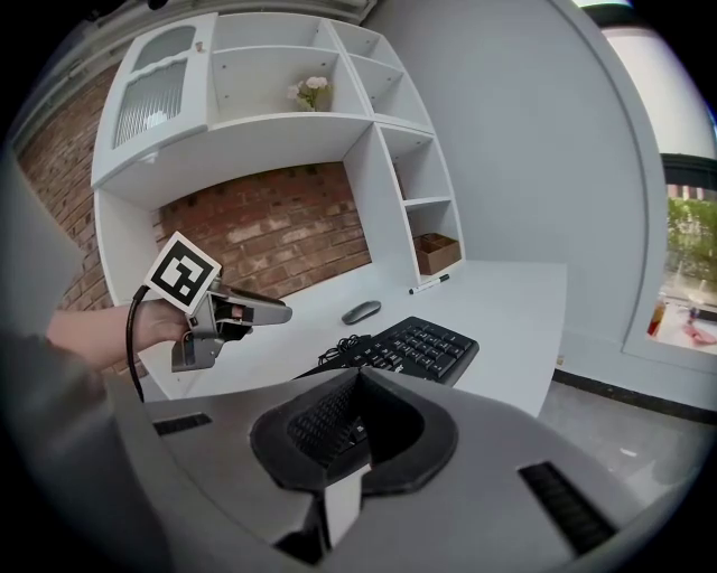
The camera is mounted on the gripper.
the point at x=497, y=310 observed depth:
27.6 centimeters
distance the point at x=449, y=280 to the point at x=294, y=174:
67.4 centimeters
the point at x=267, y=169 distance from lens:
45.4 centimeters
the point at x=294, y=174 z-depth:
55.7 centimeters
the point at x=449, y=280 range from camera:
48.4 centimeters
